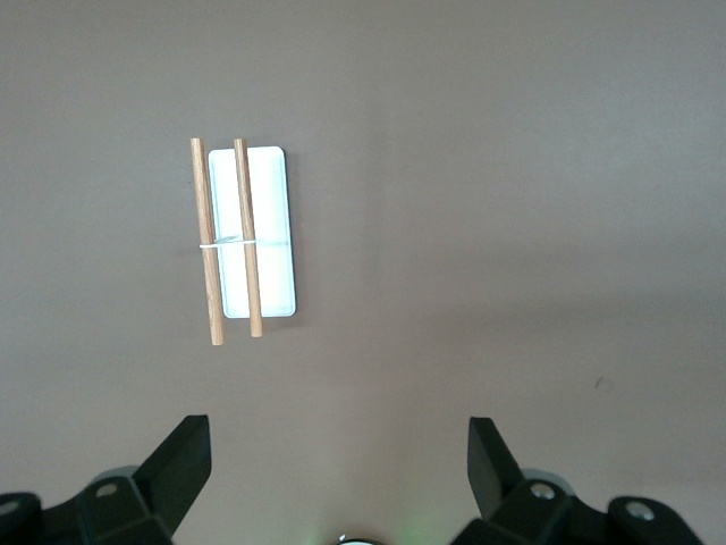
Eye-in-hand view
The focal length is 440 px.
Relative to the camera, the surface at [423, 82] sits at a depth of 23.4 in.
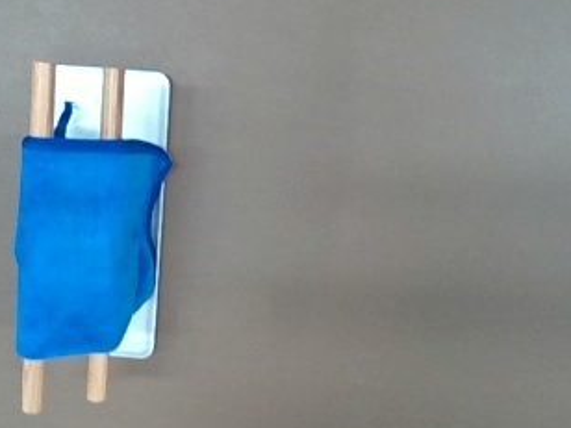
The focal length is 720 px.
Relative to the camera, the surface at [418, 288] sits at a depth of 24.6 in.
